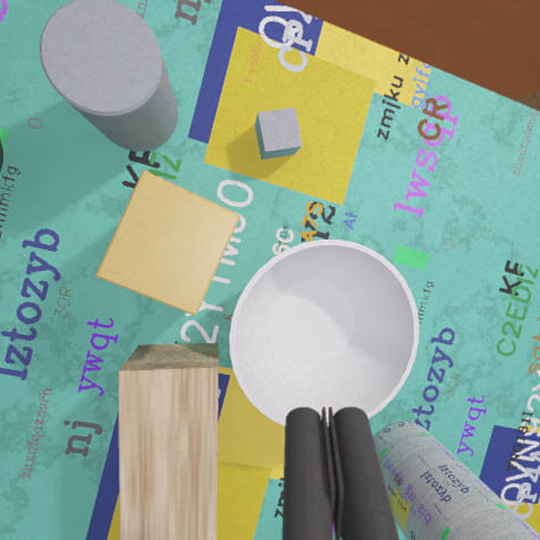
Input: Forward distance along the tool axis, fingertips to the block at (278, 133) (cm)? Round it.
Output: approximately 13 cm
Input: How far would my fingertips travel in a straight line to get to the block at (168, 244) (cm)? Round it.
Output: approximately 10 cm
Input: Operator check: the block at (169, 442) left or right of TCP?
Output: left
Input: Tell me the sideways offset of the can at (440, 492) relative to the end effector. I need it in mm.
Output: right by 65 mm
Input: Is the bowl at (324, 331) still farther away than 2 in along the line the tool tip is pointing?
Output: yes
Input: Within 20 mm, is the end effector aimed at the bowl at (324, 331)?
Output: no
